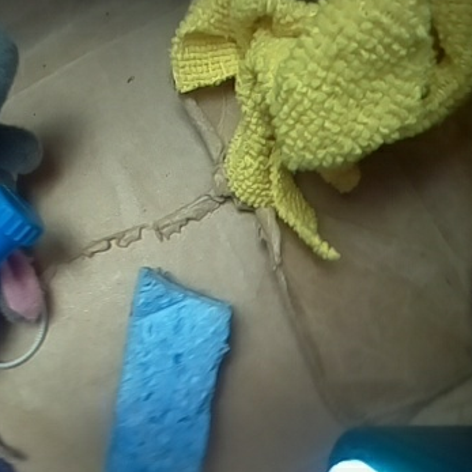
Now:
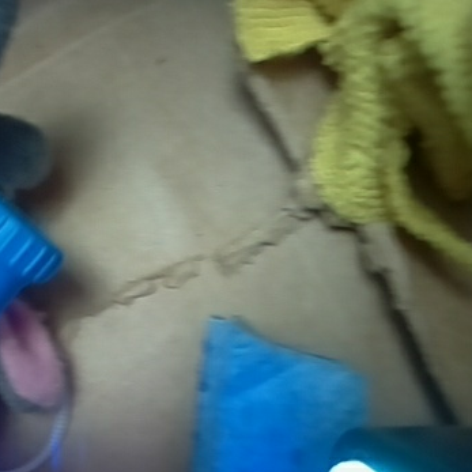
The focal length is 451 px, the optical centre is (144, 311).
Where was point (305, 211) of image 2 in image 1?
[220, 197]
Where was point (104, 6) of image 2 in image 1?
[91, 35]
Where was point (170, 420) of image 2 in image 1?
[115, 337]
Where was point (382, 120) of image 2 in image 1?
[263, 136]
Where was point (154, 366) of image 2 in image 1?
[106, 300]
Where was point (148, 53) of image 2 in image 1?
[121, 74]
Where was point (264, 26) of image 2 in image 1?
[193, 66]
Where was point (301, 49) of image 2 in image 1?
[219, 81]
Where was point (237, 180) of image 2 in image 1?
[175, 172]
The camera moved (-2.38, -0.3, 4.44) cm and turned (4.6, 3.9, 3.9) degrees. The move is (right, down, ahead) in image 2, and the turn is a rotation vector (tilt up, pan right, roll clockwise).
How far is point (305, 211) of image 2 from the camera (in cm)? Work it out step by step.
Match in image 1: (220, 197)
Lens distortion: small
Without the rotation = (220, 197) rotated by (-4.6, -3.9, -3.9) degrees = (181, 232)
Parallax in x = 181 - 305 = -124 px
Pixels from centre = 181 - 144 = 37 px
Depth = (focal length × move right - pixels from centre × move ahead) / parallax = (451 × (-2.38) - 37 × 4.44) / (-124) = (-1073.38 - 164.28) / (-124) = -1237.66 / (-124) = 10.0 cm
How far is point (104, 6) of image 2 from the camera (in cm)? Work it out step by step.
Match in image 1: (91, 35)
Lens distortion: too large to triangulate
Estimated depth ≈ 10.9 cm
